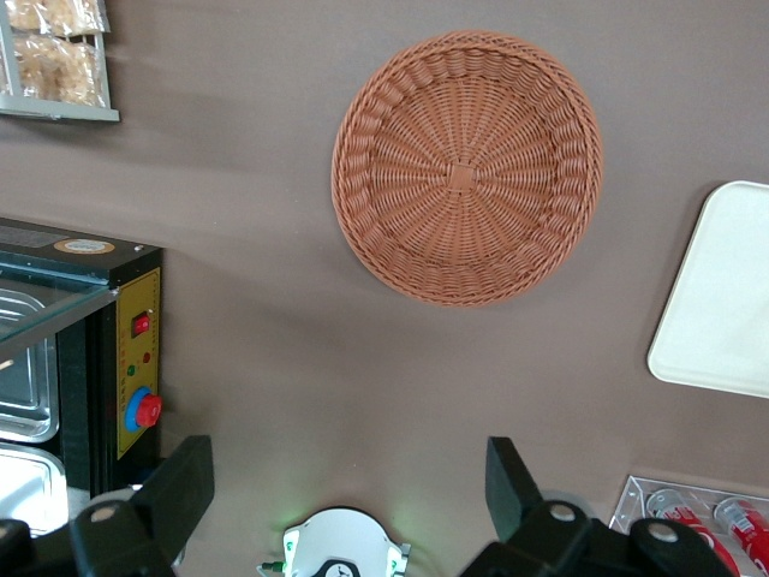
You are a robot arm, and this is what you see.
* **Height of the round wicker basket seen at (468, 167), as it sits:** 5.7 cm
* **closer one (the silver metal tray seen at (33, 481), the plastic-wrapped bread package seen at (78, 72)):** the plastic-wrapped bread package
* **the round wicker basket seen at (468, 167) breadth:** 28.8 cm
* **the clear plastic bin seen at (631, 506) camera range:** 68.7 cm
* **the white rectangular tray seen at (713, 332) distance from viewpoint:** 60.2 cm
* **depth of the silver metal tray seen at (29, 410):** 56.5 cm
